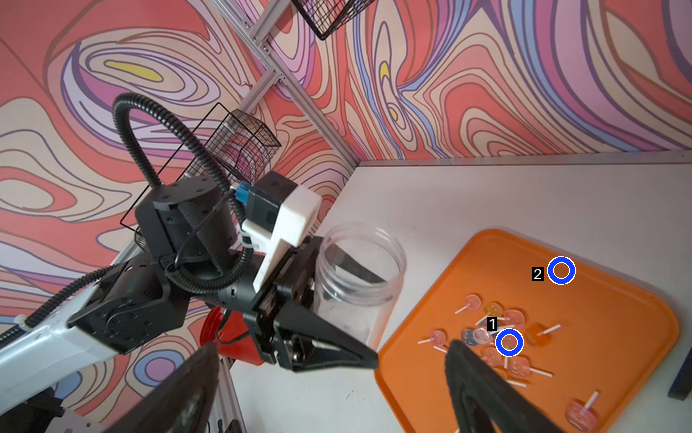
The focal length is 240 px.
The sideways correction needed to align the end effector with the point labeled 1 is 23 centimeters to the right.
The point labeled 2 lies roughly 39 centimeters from the fingertips.
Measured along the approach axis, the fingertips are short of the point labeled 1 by 16 centimeters.
